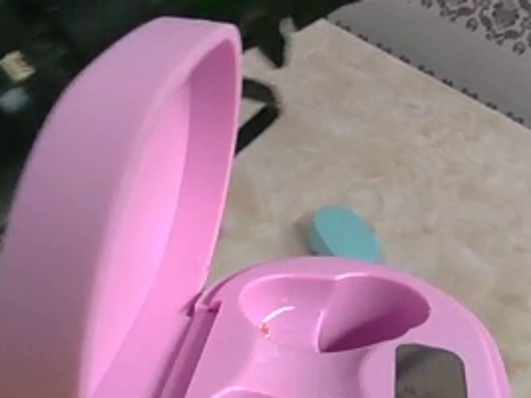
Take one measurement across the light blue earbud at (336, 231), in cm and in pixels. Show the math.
True span ≈ 4.9 cm
Endpoints: (307, 227), (376, 237)
Span in the image = √((376 − 307)² + (237 − 227)²) = 70 px
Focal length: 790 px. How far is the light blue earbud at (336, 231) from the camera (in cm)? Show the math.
Depth = focal length × true span ÷ span in the image = 790 × 4.9 ÷ 70 = 55.3 cm
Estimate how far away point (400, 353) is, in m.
0.09
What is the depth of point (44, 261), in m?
0.06
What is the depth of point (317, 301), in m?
0.11
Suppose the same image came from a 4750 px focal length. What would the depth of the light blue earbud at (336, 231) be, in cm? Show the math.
Depth = focal length × true span ÷ span in the image = 4750 × 4.9 ÷ 70 = 332.5 cm
